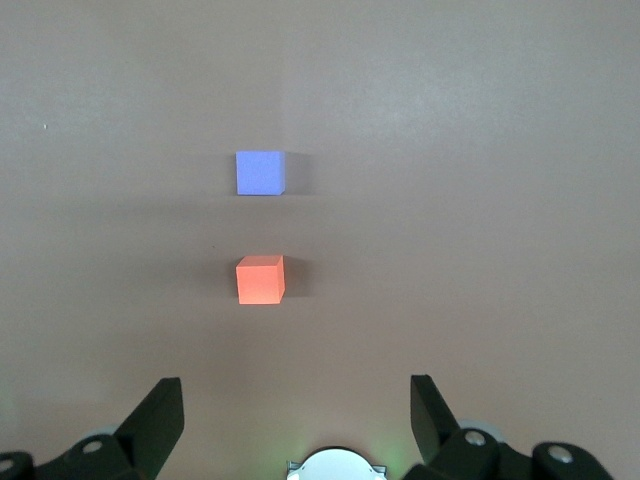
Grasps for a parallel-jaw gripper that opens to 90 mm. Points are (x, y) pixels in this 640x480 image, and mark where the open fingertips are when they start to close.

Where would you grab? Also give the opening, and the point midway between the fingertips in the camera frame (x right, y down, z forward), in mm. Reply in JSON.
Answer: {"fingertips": [[235, 171], [291, 172]], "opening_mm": 83, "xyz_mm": [-87, -102, 565]}

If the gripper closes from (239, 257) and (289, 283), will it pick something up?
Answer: Yes

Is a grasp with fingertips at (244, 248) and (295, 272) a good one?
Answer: No

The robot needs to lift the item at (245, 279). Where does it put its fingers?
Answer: [[235, 281], [290, 281]]

